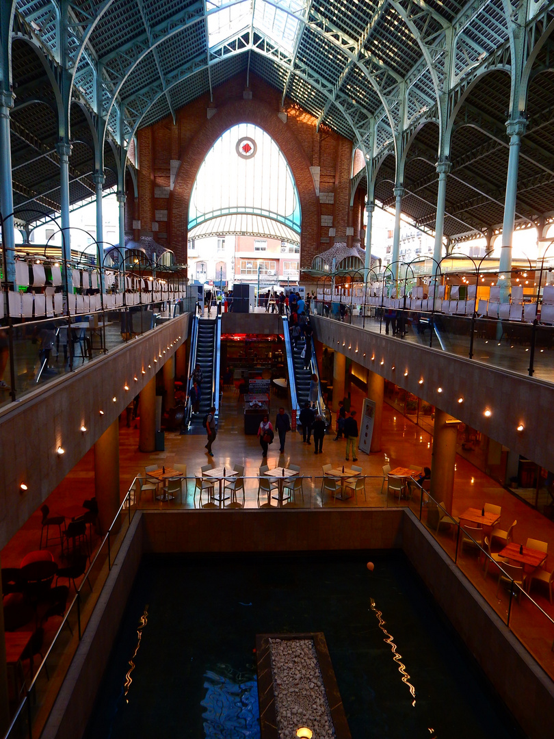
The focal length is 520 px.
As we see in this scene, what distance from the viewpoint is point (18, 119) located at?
22.7 metres

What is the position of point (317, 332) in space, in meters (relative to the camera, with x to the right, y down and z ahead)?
(1.93, -1.77, 24.92)

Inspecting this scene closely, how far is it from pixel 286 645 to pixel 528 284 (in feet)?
24.5

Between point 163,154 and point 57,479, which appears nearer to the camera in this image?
point 57,479

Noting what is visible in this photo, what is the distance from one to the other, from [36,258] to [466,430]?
13.6 meters

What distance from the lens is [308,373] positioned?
72.1ft

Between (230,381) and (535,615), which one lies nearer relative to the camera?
(535,615)

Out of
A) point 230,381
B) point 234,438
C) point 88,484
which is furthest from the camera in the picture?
point 230,381

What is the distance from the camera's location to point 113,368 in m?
8.65

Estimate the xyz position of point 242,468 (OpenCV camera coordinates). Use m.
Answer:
(-0.85, 2.45, 12.75)

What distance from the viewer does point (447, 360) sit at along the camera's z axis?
32.6 ft

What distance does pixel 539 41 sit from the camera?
45.9 ft

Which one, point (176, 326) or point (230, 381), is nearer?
point (176, 326)

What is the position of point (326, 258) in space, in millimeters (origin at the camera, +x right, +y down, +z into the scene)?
(3674, -8235, 38188)

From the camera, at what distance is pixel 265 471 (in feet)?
41.2

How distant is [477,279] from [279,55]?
28.1 meters

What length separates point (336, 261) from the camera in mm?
37969

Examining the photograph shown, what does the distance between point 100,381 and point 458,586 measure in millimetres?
6910

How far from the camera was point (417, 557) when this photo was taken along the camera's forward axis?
11.1 meters

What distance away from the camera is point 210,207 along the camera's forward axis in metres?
42.6

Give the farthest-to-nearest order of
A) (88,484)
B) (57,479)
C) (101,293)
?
(88,484)
(101,293)
(57,479)

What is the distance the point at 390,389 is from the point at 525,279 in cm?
1636

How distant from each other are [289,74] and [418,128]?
13.0m
